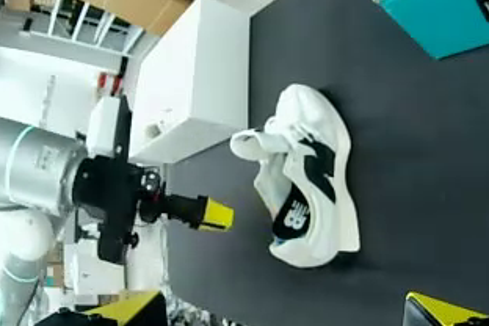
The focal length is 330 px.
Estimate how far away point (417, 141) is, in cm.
41.3
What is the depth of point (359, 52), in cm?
49.6
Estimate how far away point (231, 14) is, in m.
0.69
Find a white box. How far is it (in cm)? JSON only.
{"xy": [188, 108], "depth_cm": 59.2}
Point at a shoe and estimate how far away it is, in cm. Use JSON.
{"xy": [301, 149], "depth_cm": 44.6}
